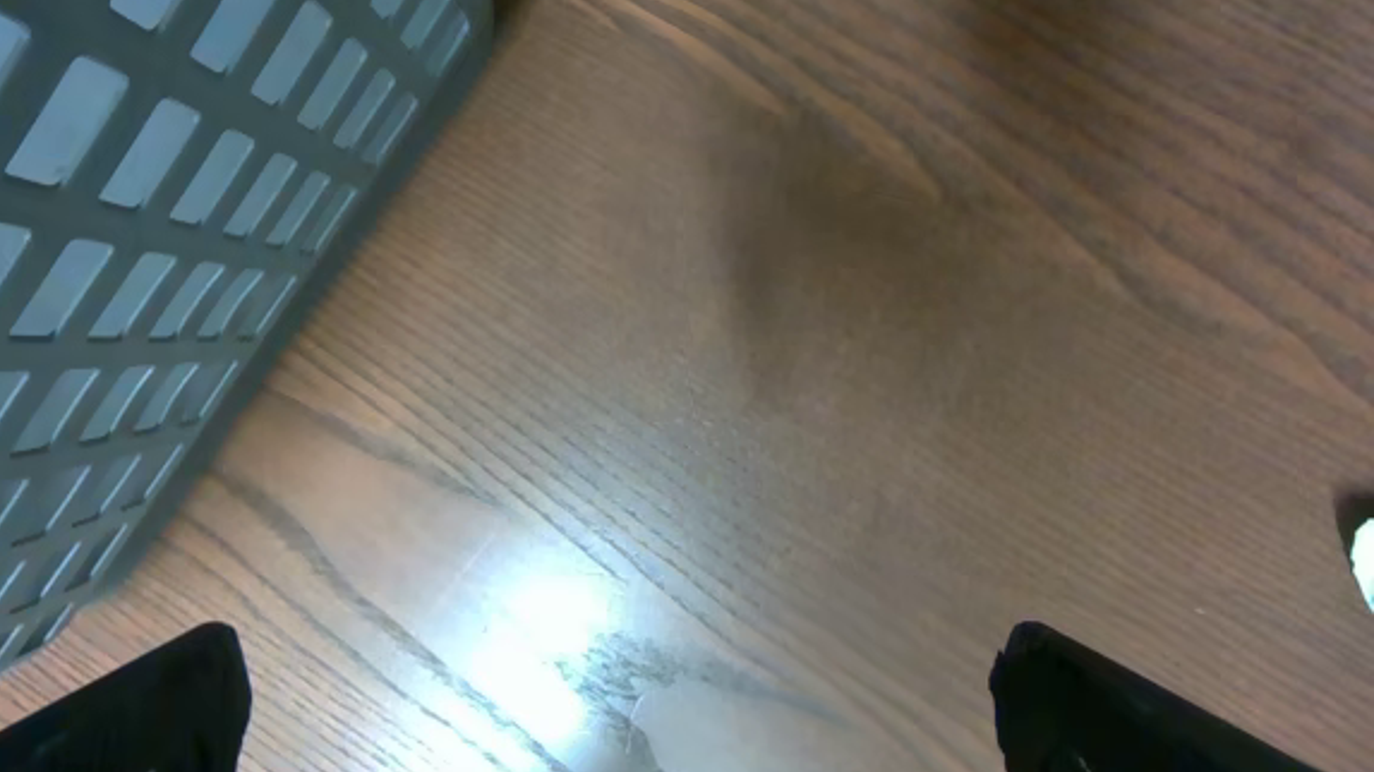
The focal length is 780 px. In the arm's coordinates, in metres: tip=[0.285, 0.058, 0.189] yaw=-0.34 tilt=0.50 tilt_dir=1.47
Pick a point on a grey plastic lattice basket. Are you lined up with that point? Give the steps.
Grey plastic lattice basket: at (80, 250)
Going straight down, the gripper lands at: (677, 500)
Error right in the image ~ -0.125 m
Error up in the image ~ 0.066 m
Image right, in the arm's axes = (cos(yaw), sin(yaw)) = (cos(-0.34), sin(-0.34)) = (0.943, -0.333)
Image up, in the arm's axes = (-sin(yaw), cos(yaw)) = (0.333, 0.943)
Move = error right * image right + error up * image up = -0.125 * (0.943, -0.333) + 0.066 * (0.333, 0.943) = (-0.096, 0.104) m
Goal = tip + move = (0.285, 0.058) + (-0.096, 0.104) = (0.189, 0.162) m
Distance to move = sqrt((-0.096)**2 + 0.104**2) = 0.142 m
Lined up (within 0.02 m)? 0.142 >= 0.02, so no
